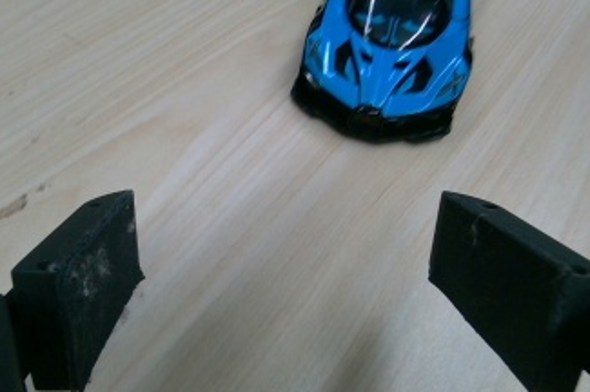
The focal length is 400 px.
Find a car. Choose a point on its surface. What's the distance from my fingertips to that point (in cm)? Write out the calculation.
Where the fingertips would meet: at (284, 213), depth: about 11.4 cm
Car: at (385, 68), depth: about 15.8 cm
Forward = object depth - fingertip depth = 15.8 - 11.4 = 4.4 cm
Right of the fingertips: about 4.5 cm
Down from the fingertips: about -5.5 cm
Total distance = sqrt(forward^2 + right^2 + down^2) = sqrt(4.4^2 + 4.5^2 + (-5.5)^2) = 8.4 cm
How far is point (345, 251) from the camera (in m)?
0.137
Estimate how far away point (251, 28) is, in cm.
20.5
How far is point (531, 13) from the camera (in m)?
0.213
